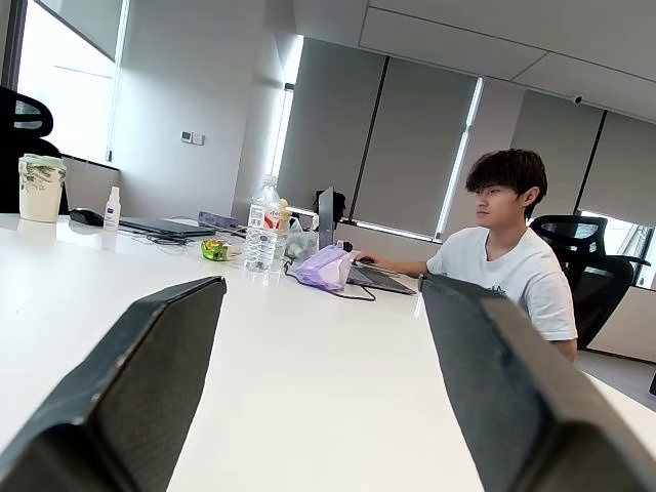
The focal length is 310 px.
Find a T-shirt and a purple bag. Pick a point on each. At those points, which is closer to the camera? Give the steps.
T-shirt: at (527, 274), depth: about 92.5 cm
Purple bag: at (324, 272), depth: about 66.4 cm
Comparison: 66.4 < 92.5
Answer: purple bag
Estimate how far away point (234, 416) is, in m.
0.202
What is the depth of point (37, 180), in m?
0.694
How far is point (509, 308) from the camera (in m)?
0.070
